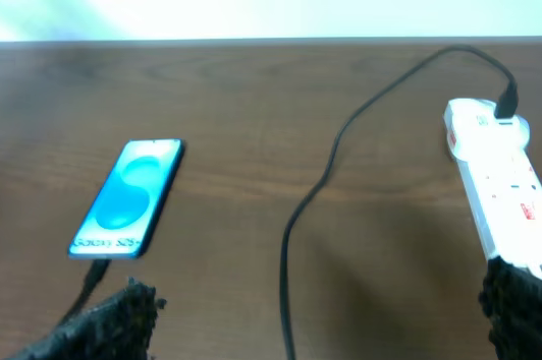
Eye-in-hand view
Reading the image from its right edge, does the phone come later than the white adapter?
yes
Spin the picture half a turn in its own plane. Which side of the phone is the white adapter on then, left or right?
left
